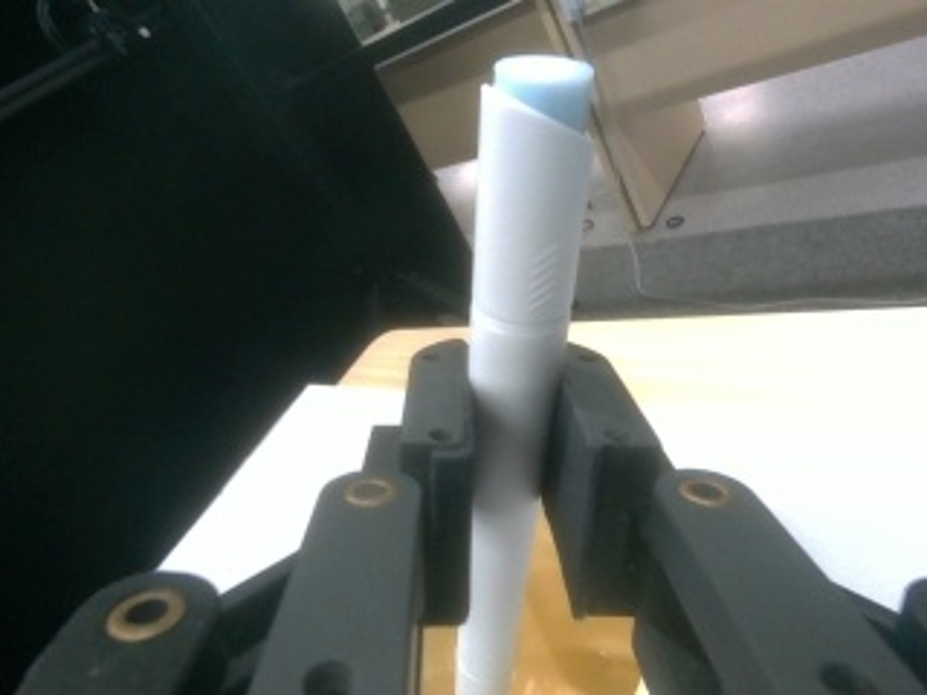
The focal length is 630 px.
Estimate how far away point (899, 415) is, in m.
0.28
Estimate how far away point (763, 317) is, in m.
0.39
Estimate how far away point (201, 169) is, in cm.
126.0
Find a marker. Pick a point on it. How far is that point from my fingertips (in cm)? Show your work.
Where the fingertips would meet: pixel (497, 384), depth ≈ 11.2 cm
Marker: pixel (528, 317), depth ≈ 8.3 cm
Ahead = object depth - fingertip depth = 8.3 - 11.2 = -2.9 cm
Right of the fingertips ≈ 0.2 cm
Down from the fingertips ≈ -1.1 cm
Total distance = sqrt(ahead^2 + right^2 + down^2) = sqrt((-2.9)^2 + 0.2^2 + (-1.1)^2) = 3.1 cm
